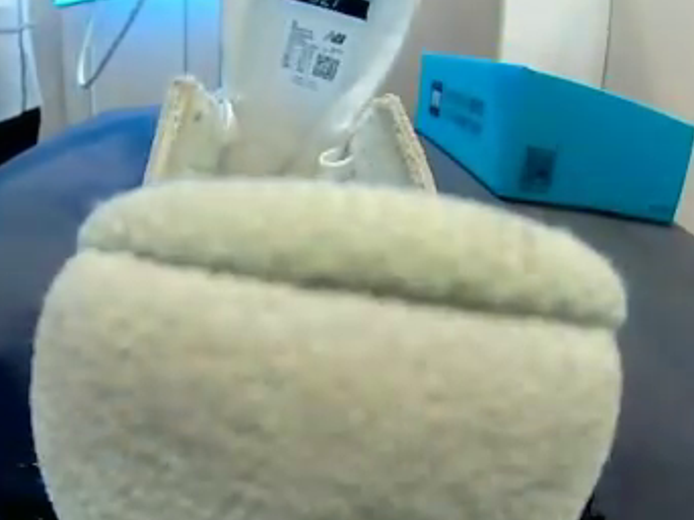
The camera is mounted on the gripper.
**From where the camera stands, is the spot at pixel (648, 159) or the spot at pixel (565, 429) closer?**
The spot at pixel (565, 429).

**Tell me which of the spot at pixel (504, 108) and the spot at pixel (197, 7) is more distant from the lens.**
The spot at pixel (197, 7).

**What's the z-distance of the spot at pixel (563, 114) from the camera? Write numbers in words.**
Fifteen inches.

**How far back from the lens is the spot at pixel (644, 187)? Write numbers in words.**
Seventeen inches.

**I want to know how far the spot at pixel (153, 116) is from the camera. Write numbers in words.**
Twenty-nine inches.

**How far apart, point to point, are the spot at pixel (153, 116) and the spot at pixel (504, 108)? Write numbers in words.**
Twenty-five inches.

